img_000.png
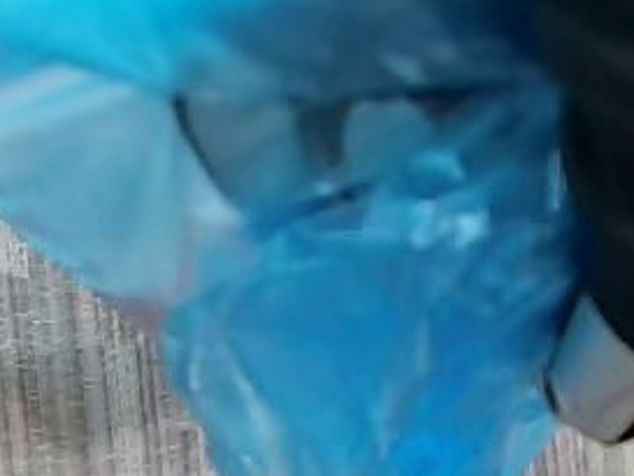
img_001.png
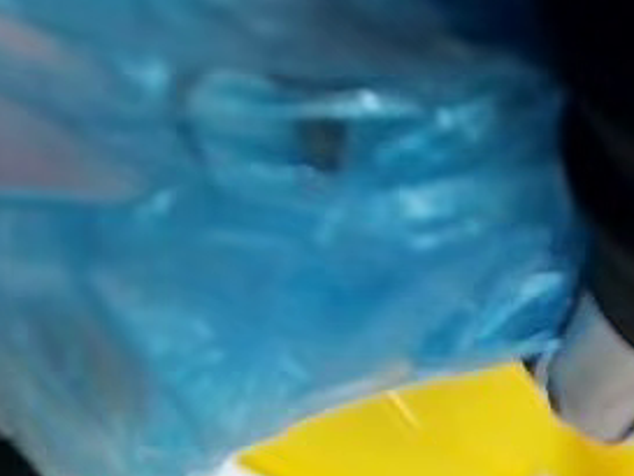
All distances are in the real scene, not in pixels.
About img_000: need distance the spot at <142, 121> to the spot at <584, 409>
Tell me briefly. Looks like 5.8 cm.
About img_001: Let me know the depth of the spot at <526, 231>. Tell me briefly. Roughly 7.9 cm.
